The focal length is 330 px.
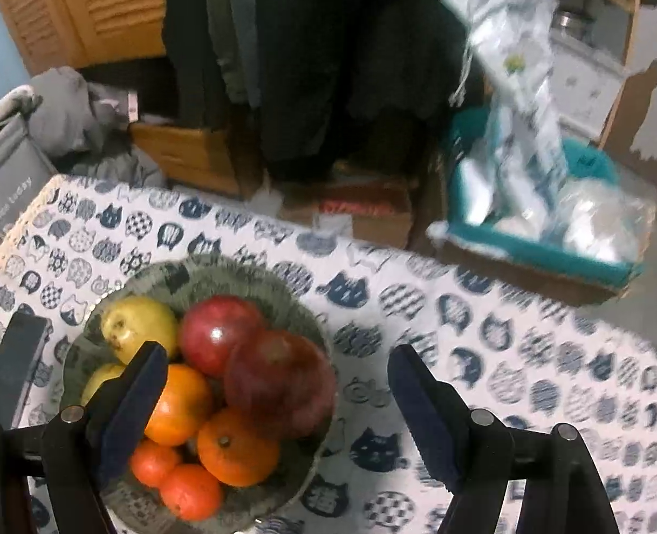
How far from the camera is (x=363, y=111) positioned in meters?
0.50

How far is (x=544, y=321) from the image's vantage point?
0.915 ft

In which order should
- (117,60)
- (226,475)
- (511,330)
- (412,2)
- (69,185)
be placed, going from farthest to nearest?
1. (117,60)
2. (69,185)
3. (412,2)
4. (511,330)
5. (226,475)

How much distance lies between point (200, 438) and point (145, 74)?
0.91 metres

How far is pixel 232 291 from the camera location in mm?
314

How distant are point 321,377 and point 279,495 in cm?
9.7

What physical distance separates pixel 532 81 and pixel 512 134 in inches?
3.25

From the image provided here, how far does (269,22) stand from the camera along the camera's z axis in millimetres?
321

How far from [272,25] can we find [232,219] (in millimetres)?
246

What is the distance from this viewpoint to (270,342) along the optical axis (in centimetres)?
20.1

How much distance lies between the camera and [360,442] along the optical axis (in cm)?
22.7

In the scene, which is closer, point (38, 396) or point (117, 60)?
point (38, 396)

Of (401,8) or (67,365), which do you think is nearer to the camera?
(67,365)

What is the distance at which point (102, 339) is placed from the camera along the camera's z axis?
258 mm

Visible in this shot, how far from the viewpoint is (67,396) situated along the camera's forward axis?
0.21m

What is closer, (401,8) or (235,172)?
(401,8)

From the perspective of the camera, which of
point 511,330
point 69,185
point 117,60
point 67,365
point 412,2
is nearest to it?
point 67,365

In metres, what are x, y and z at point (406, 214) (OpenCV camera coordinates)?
(0.154, -0.101, 0.634)

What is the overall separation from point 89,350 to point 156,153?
701 mm

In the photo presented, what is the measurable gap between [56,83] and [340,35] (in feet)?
2.12

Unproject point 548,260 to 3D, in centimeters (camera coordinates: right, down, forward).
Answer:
(29.7, -0.7, 37.5)

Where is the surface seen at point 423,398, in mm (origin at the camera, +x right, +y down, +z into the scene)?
(29, 38, 89)

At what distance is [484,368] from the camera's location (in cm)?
26.6
